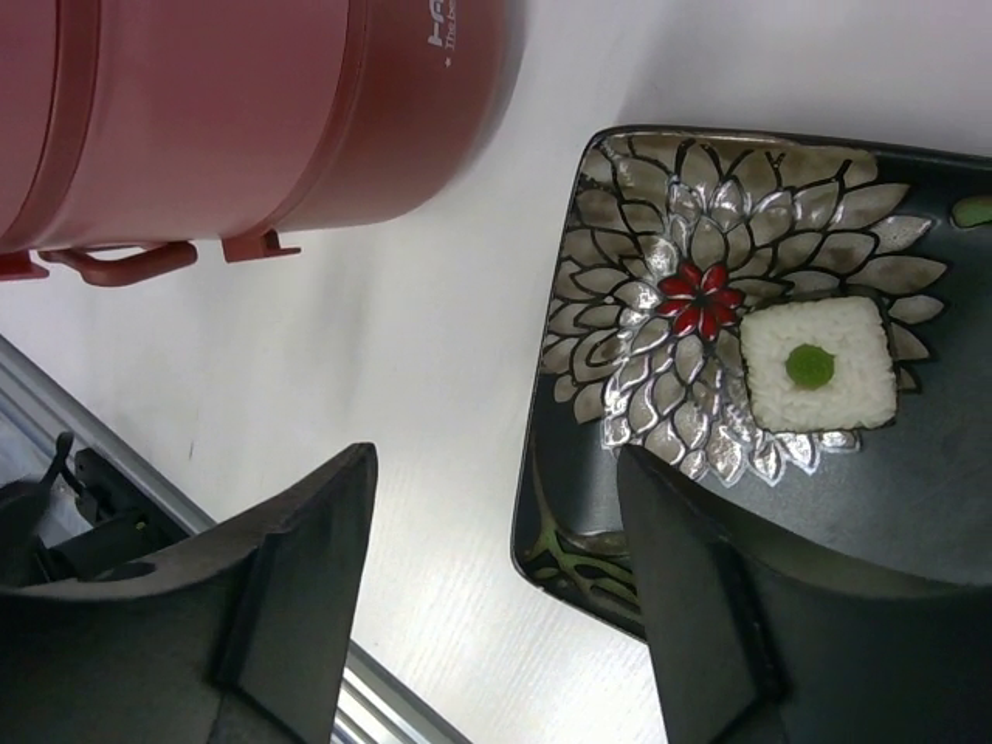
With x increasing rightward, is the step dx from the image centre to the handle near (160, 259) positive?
no
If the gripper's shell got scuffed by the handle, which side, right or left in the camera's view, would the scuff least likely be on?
right
